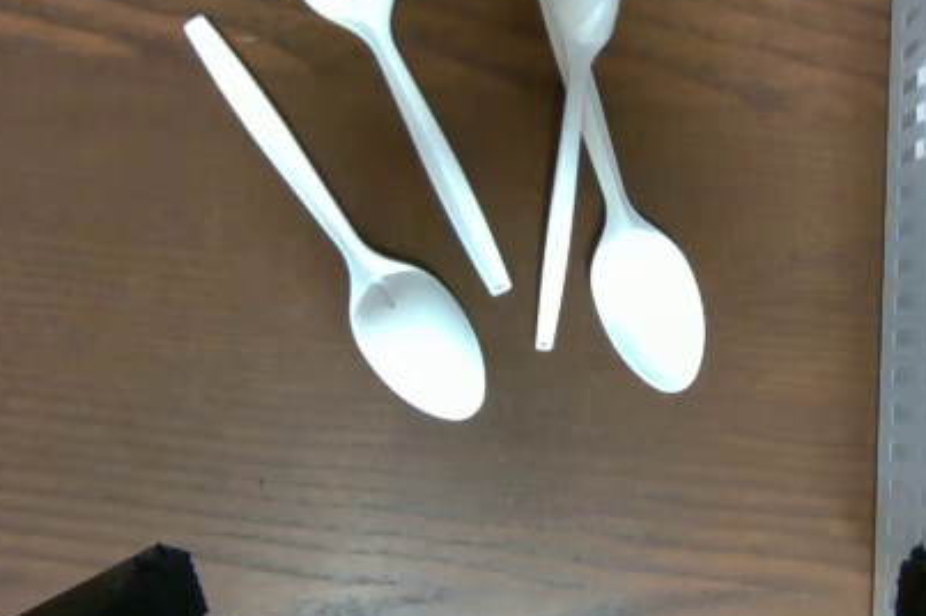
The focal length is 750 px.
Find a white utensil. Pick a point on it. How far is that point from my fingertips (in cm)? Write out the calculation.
Where the fingertips would meet: at (533, 590), depth ≈ 9.5 cm
White utensil: at (410, 325), depth ≈ 25.6 cm
Forward = object depth − fingertip depth = 25.6 − 9.5 = 16.1 cm
Right of the fingertips ≈ -4.4 cm
Down from the fingertips ≈ -3.4 cm
Straight-line distance = √(forward² + right² + down²) = √(16.1² + (-4.4)² + (-3.4)²) = 17.0 cm
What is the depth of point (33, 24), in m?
0.256
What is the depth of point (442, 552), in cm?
26.2
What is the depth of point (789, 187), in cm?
28.4
